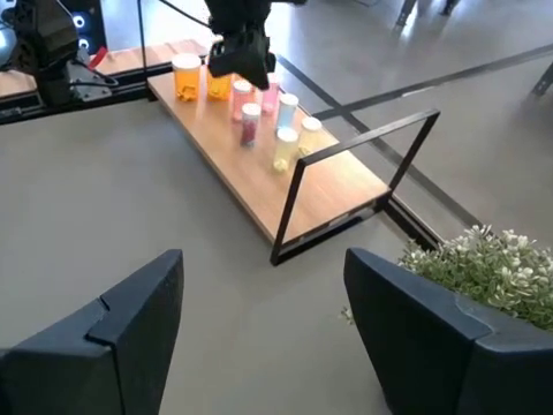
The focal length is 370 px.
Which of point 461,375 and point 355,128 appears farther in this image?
point 355,128

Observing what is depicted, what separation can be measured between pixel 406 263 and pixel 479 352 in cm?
27.6

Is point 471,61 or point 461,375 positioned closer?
point 461,375

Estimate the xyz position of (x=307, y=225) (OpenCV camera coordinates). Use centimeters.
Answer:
(3.6, 2.2, 46.9)

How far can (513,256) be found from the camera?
0.27 m

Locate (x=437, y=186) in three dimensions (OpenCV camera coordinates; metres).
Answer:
(0.780, -0.104, 1.925)

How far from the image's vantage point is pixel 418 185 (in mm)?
1910

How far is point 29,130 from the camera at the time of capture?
556mm

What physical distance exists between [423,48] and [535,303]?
123.11 inches

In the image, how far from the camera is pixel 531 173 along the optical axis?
210.0 centimetres

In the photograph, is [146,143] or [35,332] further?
[146,143]

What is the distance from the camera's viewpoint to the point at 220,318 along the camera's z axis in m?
0.42

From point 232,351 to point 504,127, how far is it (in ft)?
8.17

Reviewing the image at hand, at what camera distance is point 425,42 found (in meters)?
3.03

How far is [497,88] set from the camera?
2685 millimetres

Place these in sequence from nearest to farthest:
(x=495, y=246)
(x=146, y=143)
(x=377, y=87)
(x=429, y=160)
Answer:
1. (x=495, y=246)
2. (x=146, y=143)
3. (x=429, y=160)
4. (x=377, y=87)

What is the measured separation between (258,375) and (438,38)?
3367 mm

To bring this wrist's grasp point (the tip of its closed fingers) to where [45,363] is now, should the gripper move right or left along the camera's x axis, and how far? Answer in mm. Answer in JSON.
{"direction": "left", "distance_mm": 26}

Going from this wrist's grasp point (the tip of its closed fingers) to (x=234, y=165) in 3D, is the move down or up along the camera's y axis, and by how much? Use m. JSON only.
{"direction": "up", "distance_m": 0.077}

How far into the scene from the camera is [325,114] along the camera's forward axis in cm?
219.3

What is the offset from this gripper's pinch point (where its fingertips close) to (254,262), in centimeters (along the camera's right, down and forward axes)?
(-2.9, 5.1, 36.7)

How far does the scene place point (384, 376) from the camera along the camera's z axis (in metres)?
0.09

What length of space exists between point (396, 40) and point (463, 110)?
0.91 m

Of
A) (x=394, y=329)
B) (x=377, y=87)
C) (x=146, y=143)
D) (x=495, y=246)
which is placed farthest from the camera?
(x=377, y=87)

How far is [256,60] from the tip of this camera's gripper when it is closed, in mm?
324

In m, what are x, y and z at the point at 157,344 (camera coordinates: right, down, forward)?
(-0.026, 0.030, 0.079)

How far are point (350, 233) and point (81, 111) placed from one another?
484mm
